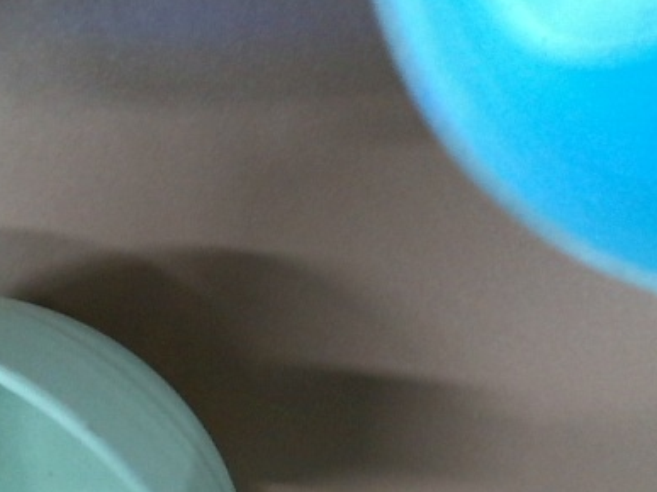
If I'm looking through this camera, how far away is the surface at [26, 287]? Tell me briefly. Measured from the camera, the surface at [26, 287] is 17.2 centimetres away.
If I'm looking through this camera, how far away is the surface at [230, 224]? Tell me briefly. Measured from the camera, the surface at [230, 224] is 15.9 centimetres away.
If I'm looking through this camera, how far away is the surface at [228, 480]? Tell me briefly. Measured from the camera, the surface at [228, 480] is 14.3 centimetres away.
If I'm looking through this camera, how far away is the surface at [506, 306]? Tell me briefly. Measured from the camera, the surface at [506, 306] is 15.7 centimetres away.
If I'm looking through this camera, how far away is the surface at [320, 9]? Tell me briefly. Measured from the camera, the surface at [320, 9] is 13.9 centimetres away.
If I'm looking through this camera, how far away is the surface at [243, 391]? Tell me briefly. Measured from the camera, the surface at [243, 391] is 17.5 centimetres away.
